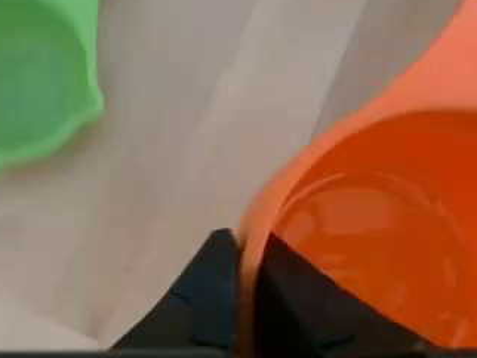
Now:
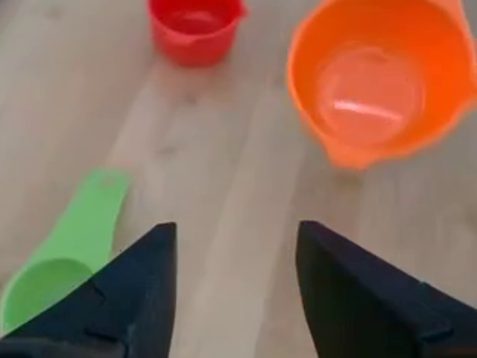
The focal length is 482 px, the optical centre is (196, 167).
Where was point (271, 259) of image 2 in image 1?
[336, 50]
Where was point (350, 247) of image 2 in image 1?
on the gripper
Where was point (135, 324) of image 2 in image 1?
on the gripper
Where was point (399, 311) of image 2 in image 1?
on the gripper
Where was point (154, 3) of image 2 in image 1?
out of view
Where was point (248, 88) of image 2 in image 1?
out of view
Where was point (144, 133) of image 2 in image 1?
out of view
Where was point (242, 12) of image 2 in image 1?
out of view
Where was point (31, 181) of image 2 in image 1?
out of view
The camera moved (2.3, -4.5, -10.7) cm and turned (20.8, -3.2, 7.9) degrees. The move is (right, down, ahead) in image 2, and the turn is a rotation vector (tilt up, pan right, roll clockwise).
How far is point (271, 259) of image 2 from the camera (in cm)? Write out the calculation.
In image 1: (336, 50)
Lens distortion: small
Corrected for the turn = (336, 50) rotated by (-20.8, 3.2, -7.9) degrees = (356, 207)
Parallax in x = 356 - 271 = 85 px
Pixels from centre = 356 - 196 = 160 px
Depth = (focal length * move right - pixels from centre * move ahead) / parallax = (482 * 2.3 - 160 * (-10.7)) / 85 = (1108.6 - (-1712)) / 85 = 2820.6 / 85 = 33.2 cm
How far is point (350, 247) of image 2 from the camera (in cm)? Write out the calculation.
In image 1: it moves with the camera, so can't triangulate
Depth ~ 8.9 cm
